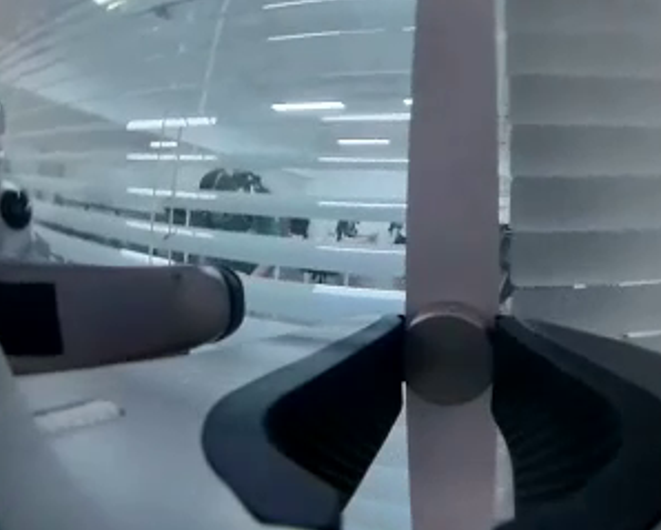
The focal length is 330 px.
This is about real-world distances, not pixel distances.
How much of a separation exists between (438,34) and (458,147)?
0.138ft

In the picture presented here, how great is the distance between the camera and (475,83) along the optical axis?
0.296ft

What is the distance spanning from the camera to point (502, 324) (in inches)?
3.71

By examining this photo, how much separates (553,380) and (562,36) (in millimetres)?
157

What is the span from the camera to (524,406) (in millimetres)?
81

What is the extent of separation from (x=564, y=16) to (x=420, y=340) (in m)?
0.168

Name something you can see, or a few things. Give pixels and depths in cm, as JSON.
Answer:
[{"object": "thin white wand", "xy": [458, 36], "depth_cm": 8.9}]

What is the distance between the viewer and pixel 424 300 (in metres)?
0.111

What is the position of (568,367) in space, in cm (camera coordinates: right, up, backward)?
(4.8, -2.6, -6.2)

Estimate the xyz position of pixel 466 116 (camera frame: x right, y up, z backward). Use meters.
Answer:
(0.042, 0.047, -0.094)

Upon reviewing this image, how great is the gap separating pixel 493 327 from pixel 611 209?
0.284ft

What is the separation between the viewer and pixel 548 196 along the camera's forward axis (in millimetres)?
128

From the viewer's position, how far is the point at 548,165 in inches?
4.93

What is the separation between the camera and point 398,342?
0.109 metres

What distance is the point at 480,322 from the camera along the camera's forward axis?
100 millimetres
